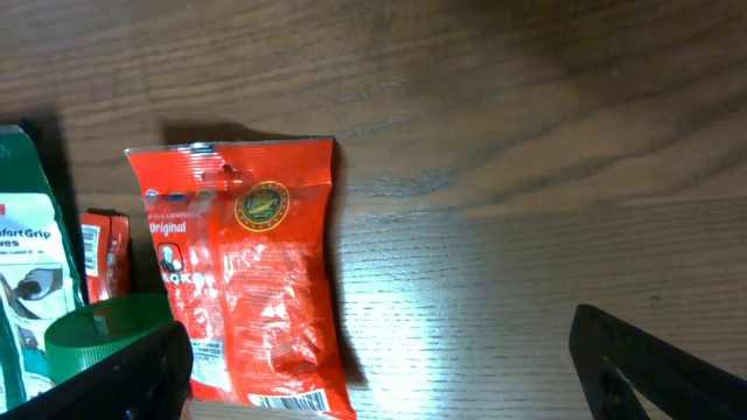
the mint-green packet less than 50 cm from the end effector fingertips
Yep

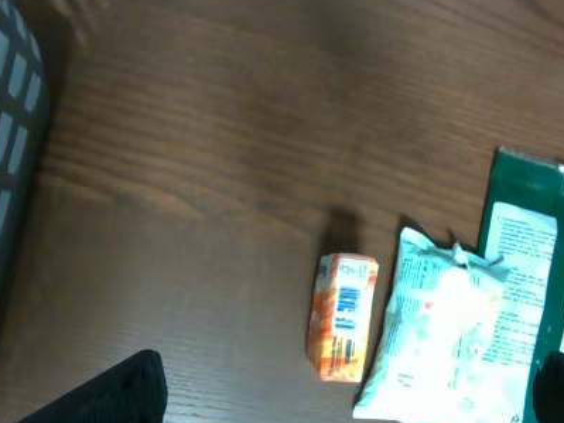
the small orange box @ (348, 270) less than 8.1 cm from the end effector fingertips
Nope

